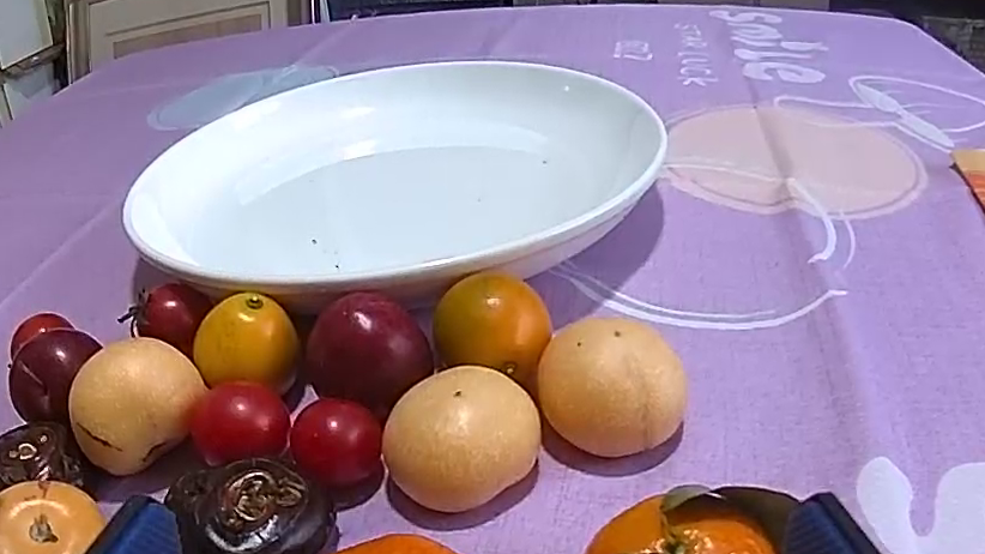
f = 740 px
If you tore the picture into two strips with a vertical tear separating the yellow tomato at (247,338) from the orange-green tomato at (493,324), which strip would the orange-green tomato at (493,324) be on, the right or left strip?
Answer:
right
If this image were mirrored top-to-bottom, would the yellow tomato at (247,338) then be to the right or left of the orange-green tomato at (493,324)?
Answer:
left
